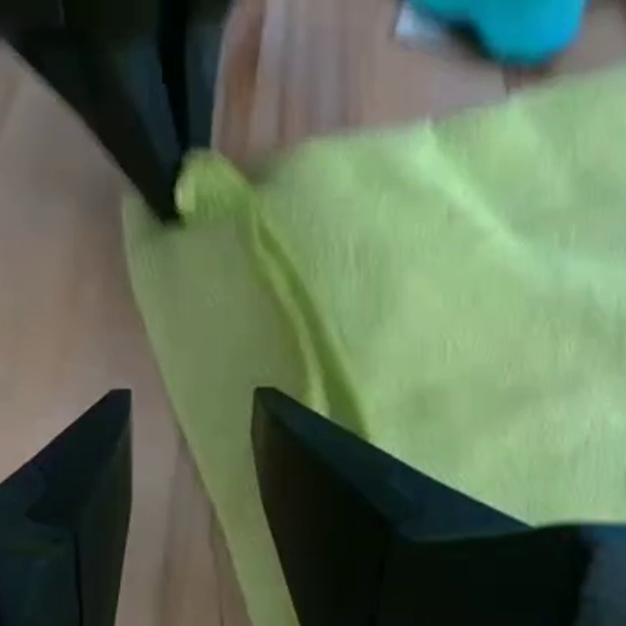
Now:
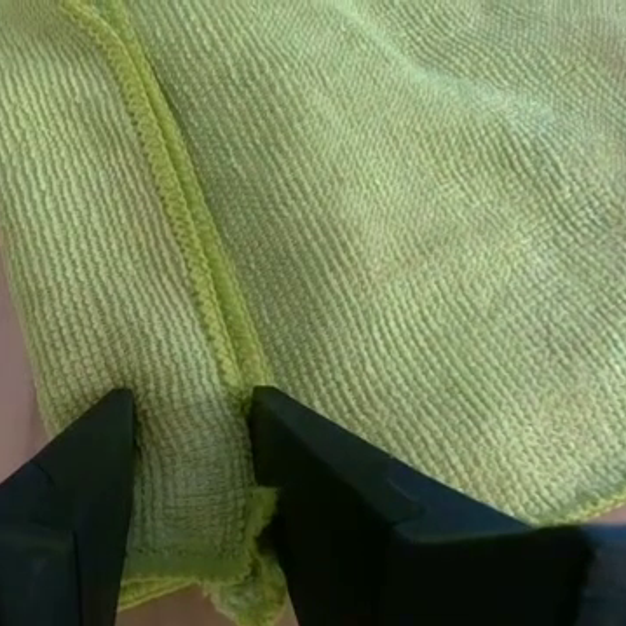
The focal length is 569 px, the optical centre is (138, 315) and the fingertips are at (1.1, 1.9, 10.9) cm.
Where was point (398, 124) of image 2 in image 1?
[489, 295]
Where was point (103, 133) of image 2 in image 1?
[239, 302]
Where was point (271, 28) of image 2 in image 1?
[383, 212]
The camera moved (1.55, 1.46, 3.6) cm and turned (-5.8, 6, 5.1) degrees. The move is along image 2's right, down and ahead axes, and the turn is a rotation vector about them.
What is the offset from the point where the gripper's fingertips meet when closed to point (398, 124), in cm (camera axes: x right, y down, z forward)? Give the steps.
Match in image 1: (489, 295)
Lens distortion: small
With the camera's turn undone = (489, 295) rotated by (5.8, -6, -5.1) degrees = (409, 212)
Parallax in y = 212 - 124 = 88 px
Pixels from centre = 212 - 315 = -103 px
Depth = (focal length * move down - pixels from centre * move ahead) / parallax = (569 * 1.46 - (-103) * 3.6) / 88 = (830.74 - (-370.8)) / 88 = 1201.54 / 88 = 13.7 cm
Right of the camera = (x - centre x) * depth / focal length = (398 - 138) * 13.7 / 569 = 6.3 cm
Down from the camera = (y - centre y) * depth / focal length = (124 - 315) * 13.7 / 569 = -4.6 cm
From the fingertips = (right, down, depth) - fingertips = (6.3, -4.6, 13.7) - (1.1, 1.9, 10.9) = (5.2, -6.5, 2.8) cm
Between the fingers? no
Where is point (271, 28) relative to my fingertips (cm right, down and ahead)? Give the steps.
Match in image 1: (383, 212)
Lens distortion: small
With the camera's turn undone = (383, 212) rotated by (5.8, -6, -5.1) degrees = (308, 138)
Parallax in y = 138 - 28 = 110 px
Pixels from centre = 138 - 315 = -177 px
Depth = (focal length * move down - pixels from centre * move ahead) / parallax = (569 * 1.46 - (-177) * 3.6) / 110 = (830.74 - (-637.2)) / 110 = 1467.94 / 110 = 13.3 cm
Right of the camera = (x - centre x) * depth / focal length = (271 - 138) * 13.3 / 569 = 3.1 cm
Down from the camera = (y - centre y) * depth / focal length = (28 - 315) * 13.3 / 569 = -6.7 cm
From the fingertips = (right, down, depth) - fingertips = (3.1, -6.7, 13.3) - (1.1, 1.9, 10.9) = (2.0, -8.6, 2.4) cm
Between the fingers? no
